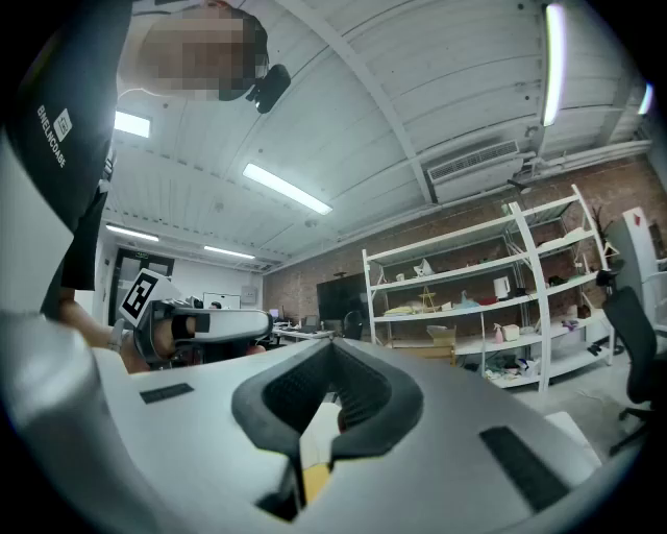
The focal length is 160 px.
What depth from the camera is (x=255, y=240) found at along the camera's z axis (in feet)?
11.745

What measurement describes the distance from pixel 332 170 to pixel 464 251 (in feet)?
6.942

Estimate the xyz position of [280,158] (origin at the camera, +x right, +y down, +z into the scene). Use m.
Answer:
(-0.630, -1.236, 1.588)

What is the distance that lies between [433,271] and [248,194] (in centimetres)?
289.2

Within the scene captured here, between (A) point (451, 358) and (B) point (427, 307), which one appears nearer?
(A) point (451, 358)

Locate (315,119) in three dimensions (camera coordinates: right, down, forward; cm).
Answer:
(-18.6, -138.4, 119.1)

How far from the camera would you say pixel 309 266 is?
13.023ft

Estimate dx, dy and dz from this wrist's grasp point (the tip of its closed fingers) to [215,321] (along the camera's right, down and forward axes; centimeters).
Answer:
(-10.3, 0.1, 1.3)

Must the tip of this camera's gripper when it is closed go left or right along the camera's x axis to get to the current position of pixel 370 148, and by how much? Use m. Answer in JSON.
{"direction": "right", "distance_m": 0.418}

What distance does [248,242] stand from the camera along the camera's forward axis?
3.644 m

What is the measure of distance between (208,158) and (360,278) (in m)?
2.613

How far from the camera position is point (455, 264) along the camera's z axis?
190.0 cm

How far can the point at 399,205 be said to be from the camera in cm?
266.0

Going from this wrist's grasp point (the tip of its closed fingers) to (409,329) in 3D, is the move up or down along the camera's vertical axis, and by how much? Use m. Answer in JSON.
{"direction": "down", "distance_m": 0.953}

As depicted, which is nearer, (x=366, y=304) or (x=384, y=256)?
(x=384, y=256)

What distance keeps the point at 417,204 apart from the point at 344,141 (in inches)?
72.90

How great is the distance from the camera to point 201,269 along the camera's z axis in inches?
154.06

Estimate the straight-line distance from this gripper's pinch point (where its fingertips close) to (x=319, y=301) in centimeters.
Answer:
297.2

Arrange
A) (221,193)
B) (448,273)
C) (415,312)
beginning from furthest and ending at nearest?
(221,193) → (415,312) → (448,273)

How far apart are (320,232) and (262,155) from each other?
6.233 feet

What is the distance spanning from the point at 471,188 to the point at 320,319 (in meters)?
3.298

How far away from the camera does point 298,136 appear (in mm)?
1349

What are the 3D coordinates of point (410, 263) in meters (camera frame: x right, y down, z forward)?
(1.202, -0.002, 2.363)

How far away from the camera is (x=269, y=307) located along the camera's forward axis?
4.881 meters

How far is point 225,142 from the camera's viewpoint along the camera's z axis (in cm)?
123.9

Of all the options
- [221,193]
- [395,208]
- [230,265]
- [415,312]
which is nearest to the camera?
[415,312]

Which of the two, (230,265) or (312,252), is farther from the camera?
(230,265)
